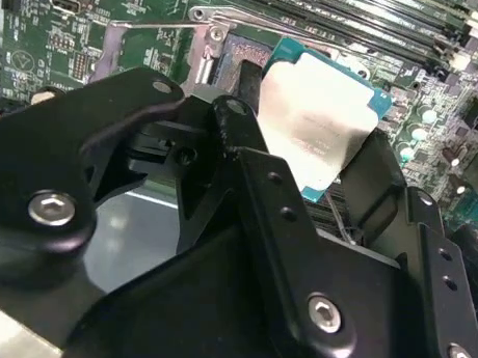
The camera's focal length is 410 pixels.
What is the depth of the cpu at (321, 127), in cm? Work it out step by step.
True span ≈ 4.2 cm
Endpoints: (262, 83), (354, 152)
Span in pixels = √((354 − 262)² + (152 − 83)²) = 115 px
Depth = focal length × true span / span in pixels = 410 × 4.2 / 115 = 15.0 cm
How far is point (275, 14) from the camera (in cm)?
21.4
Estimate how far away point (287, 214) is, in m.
0.080
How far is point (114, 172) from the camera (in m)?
0.098
